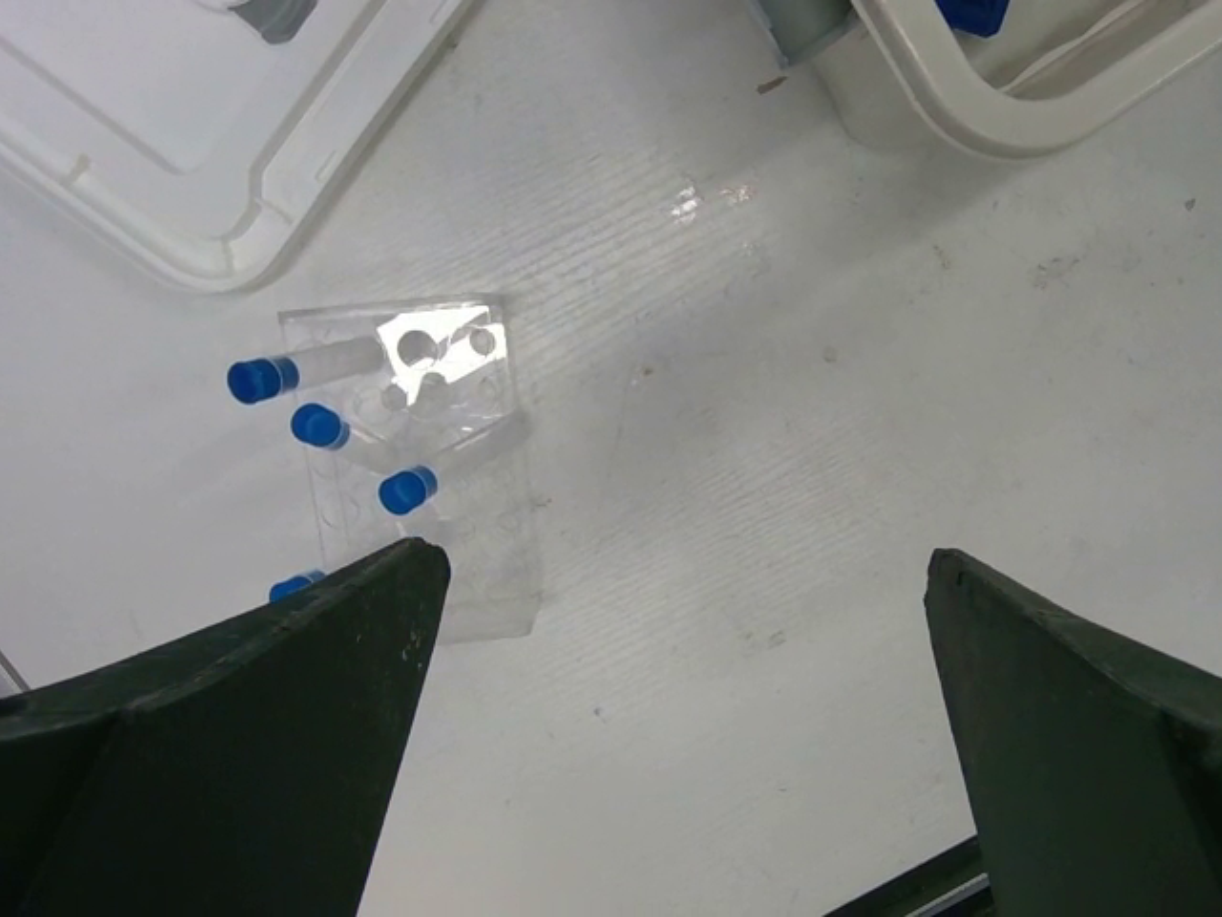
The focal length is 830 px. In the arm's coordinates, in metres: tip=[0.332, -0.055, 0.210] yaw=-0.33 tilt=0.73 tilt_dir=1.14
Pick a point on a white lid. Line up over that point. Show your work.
White lid: pixel (182, 128)
Going straight down, the gripper lands at: (660, 431)
Gap right in the picture: about -0.181 m
Gap up in the picture: about 0.117 m
Picture right, in the arm's axes = (cos(yaw), sin(yaw)) = (cos(-0.33), sin(-0.33)) = (0.946, -0.324)
Picture up, in the arm's axes = (-sin(yaw), cos(yaw)) = (0.324, 0.946)
Move = gap right * picture right + gap up * picture up = -0.181 * (0.946, -0.324) + 0.117 * (0.324, 0.946) = (-0.133, 0.169) m
New position = tip + move = (0.332, -0.055) + (-0.133, 0.169) = (0.199, 0.114) m
Length of the move = sqrt((-0.133)^2 + 0.169^2) = 0.215 m
Lined up before moving (within 0.02 m)? 0.215 >= 0.02, so no
